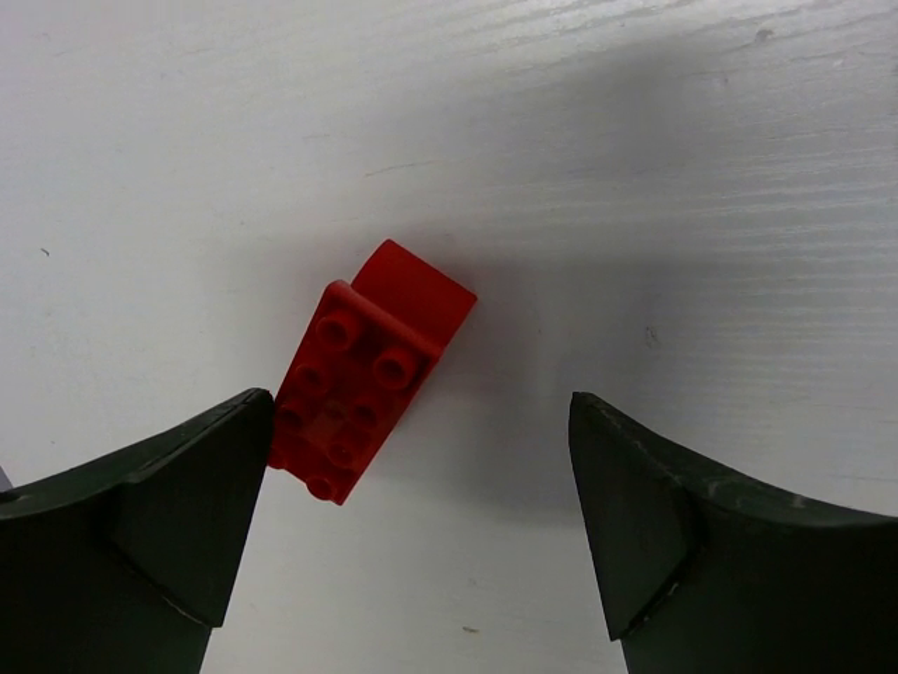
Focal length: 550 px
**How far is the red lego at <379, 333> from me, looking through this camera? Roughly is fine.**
13 centimetres.

